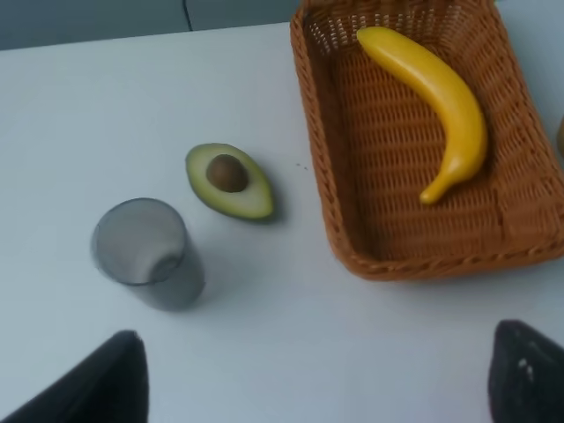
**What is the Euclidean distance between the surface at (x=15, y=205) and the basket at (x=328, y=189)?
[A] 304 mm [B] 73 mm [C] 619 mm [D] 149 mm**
[A] 304 mm

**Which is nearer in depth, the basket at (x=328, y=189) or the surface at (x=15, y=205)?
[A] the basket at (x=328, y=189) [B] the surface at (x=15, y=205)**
[A] the basket at (x=328, y=189)

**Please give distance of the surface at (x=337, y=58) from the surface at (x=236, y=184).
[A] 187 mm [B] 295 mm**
[A] 187 mm

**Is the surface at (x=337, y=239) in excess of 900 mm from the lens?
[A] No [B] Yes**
[A] No

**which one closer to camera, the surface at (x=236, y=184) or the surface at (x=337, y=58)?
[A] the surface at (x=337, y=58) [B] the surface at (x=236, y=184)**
[B] the surface at (x=236, y=184)

